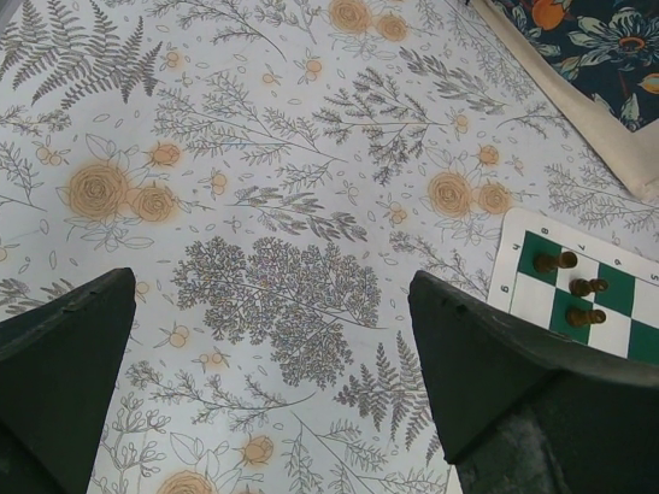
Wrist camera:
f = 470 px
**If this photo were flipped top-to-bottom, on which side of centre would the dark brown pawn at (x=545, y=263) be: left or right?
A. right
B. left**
A.

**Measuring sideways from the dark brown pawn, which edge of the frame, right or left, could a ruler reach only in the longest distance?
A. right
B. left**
B.

